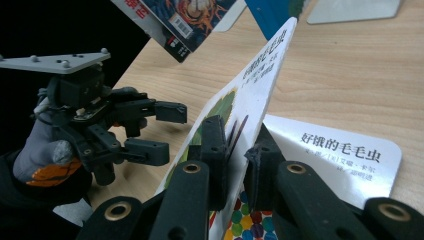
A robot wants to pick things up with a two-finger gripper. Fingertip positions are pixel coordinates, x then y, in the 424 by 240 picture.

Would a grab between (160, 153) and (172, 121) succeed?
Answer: No

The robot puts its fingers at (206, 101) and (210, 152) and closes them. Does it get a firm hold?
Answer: No

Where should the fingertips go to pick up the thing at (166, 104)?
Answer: [[166, 130], [177, 101]]

